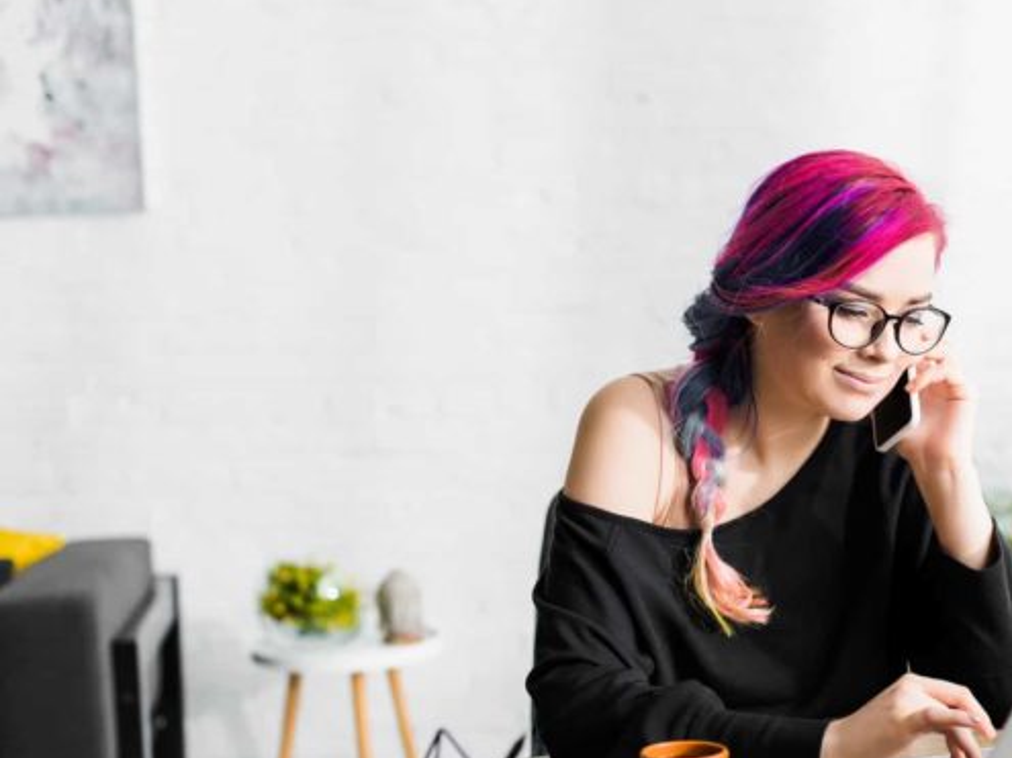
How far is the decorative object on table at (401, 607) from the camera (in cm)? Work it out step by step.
Endpoints: (395, 569), (406, 643)
True span ≈ 15.3 cm
Span in the image = √((406 - 395)² + (643 - 569)²) = 75 px
Focal length ≈ 1730 px
Distance from the camera = focal length × true span / span in the image = 1730 × 15.3 / 75 = 352.9 cm
